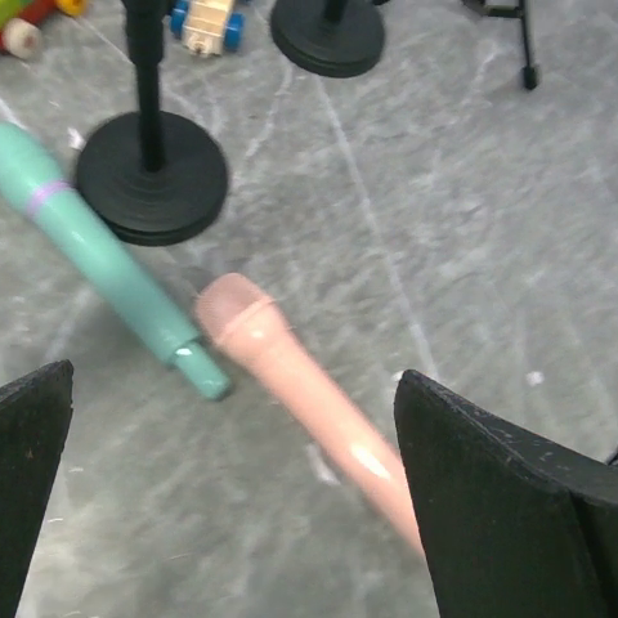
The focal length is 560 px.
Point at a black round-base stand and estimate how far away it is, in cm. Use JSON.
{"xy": [326, 32], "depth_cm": 49.5}
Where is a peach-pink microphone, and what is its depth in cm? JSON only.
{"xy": [242, 321], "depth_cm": 33.7}
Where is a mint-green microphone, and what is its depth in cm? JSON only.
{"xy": [18, 168], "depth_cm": 36.3}
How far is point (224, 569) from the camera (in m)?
0.323
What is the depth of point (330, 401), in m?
0.338
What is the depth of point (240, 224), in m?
0.418
